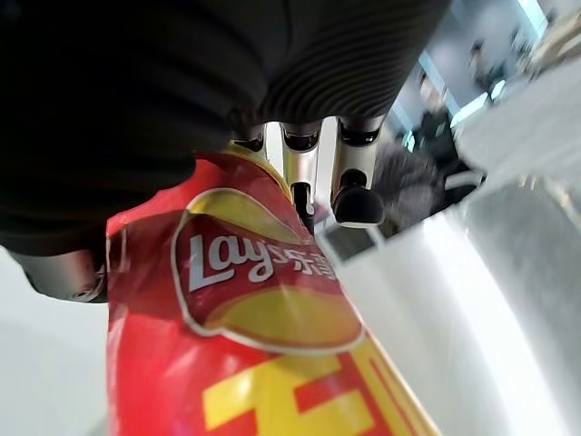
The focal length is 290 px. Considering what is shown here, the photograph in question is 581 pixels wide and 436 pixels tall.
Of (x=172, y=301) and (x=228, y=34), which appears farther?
(x=172, y=301)

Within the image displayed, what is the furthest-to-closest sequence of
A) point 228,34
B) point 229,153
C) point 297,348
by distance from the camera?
1. point 229,153
2. point 297,348
3. point 228,34

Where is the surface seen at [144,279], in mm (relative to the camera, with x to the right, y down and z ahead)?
(-38, 13, 81)

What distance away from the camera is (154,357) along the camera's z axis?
7.0 centimetres

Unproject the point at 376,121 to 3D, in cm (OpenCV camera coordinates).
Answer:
(3.5, -3.9, 9.9)

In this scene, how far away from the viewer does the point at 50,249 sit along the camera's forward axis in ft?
0.244

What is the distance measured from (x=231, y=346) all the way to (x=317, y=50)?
0.069 m

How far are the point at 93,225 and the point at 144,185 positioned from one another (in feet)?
0.067

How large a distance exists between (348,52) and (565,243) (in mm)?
330

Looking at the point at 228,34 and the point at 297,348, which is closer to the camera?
the point at 228,34

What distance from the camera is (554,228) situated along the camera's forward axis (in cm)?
27.0

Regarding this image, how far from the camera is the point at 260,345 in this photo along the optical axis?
68 mm

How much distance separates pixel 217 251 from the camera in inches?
3.22

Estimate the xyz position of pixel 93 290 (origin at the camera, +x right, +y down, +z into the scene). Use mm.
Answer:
(-60, 19, 93)

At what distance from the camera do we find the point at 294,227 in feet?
0.333

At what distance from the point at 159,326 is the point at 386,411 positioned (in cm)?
5.8

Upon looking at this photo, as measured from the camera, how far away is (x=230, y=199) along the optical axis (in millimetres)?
95

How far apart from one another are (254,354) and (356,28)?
0.073m

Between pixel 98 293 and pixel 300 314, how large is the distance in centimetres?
6.9

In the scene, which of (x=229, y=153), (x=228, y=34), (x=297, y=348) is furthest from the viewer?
(x=229, y=153)

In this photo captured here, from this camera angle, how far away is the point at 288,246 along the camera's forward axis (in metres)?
0.090

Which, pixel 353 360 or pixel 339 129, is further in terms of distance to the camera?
pixel 339 129

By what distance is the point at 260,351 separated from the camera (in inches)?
2.65
